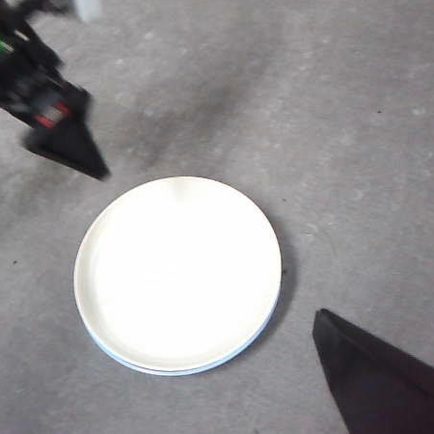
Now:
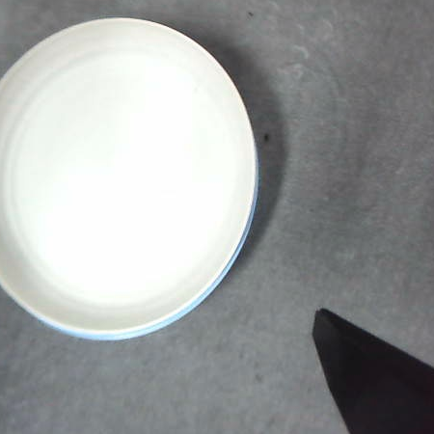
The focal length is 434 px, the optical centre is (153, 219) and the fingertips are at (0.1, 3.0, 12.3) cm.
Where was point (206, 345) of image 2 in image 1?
[221, 402]
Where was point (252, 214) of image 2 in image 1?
[272, 310]
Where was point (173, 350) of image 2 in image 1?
[194, 401]
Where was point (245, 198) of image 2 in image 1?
[270, 293]
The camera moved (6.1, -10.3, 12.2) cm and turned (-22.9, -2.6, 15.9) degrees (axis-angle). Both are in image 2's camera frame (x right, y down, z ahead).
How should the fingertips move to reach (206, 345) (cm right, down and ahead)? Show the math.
Match in image 1: (221, 402)
Lens distortion: small
Corrected for the turn = (221, 402) rotated by (22.9, 2.6, -15.9) degrees = (257, 195)
Shift in y = 195 - 345 = -150 px
Pixels from centre = 195 - 219 = -24 px
Depth = (focal length · move down - pixels from centre · move ahead) / shift = (434 · (-10.3) - (-24) · 12.2) / (-150) = (-4470.2 - (-292.8)) / (-150) = -4177.4 / (-150) = 27.8 cm
Right of the camera = (x - centre x) · depth / focal length = (206 - 153) · 27.8 / 434 = 3.4 cm
Down from the camera = (y - centre y) · depth / focal length = (345 - 219) · 27.8 / 434 = 8.1 cm
Offset = (right, down, depth) - fingertips = (3.4, 8.1, 27.8) - (0.1, 3.0, 12.3) = (3.3, 5.1, 15.5) cm
Between the fingers? no
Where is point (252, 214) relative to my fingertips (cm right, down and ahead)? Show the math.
Match in image 1: (272, 310)
Lens distortion: small
Corrected for the turn = (272, 310) rotated by (22.9, 2.6, -15.9) degrees = (292, 96)
Shift in y = 96 - 214 = -118 px
Pixels from centre = 96 - 219 = -123 px
Depth = (focal length · move down - pixels from centre · move ahead) / shift = (434 · (-10.3) - (-123) · 12.2) / (-118) = (-4470.2 - (-1500.6)) / (-118) = -2969.6 / (-118) = 25.2 cm
Right of the camera = (x - centre x) · depth / focal length = (252 - 153) · 25.2 / 434 = 5.7 cm
Down from the camera = (y - centre y) · depth / focal length = (214 - 219) · 25.2 / 434 = -0.3 cm
Offset = (right, down, depth) - fingertips = (5.7, -0.3, 25.2) - (0.1, 3.0, 12.3) = (5.6, -3.3, 12.9) cm
Between the fingers? no
